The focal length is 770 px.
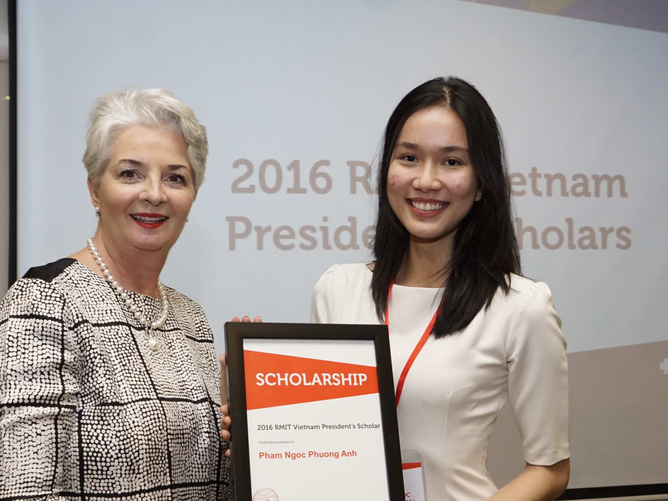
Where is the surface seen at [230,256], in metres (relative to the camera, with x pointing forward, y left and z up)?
(3.70, 0.49, -0.03)

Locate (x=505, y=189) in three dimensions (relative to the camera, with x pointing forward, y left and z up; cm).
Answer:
(176, -39, 14)

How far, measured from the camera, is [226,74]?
3715 mm

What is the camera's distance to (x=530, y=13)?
4083 millimetres

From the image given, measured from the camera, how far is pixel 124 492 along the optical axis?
1400mm

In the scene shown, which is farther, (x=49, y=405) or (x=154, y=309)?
(x=154, y=309)

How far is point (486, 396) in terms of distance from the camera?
164 cm

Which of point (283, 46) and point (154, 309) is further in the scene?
point (283, 46)

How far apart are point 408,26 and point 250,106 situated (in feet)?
2.97

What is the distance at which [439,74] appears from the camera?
394cm

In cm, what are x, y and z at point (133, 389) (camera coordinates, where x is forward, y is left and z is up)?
(145, 38, -26)

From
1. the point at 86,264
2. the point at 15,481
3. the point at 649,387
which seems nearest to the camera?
the point at 15,481

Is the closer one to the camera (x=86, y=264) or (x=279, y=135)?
(x=86, y=264)

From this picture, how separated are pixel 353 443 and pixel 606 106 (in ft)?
10.5

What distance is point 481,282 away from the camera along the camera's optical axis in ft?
5.58

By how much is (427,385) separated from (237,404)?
0.41 m

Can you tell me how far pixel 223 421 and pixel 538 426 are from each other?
669 mm

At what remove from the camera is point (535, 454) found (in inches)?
65.1

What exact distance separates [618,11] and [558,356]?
3127mm

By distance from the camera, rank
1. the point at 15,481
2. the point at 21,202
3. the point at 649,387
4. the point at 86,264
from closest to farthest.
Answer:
the point at 15,481 → the point at 86,264 → the point at 21,202 → the point at 649,387

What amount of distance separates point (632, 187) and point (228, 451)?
3204 millimetres

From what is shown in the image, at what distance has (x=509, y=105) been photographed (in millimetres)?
4030

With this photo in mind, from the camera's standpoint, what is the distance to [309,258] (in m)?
3.78
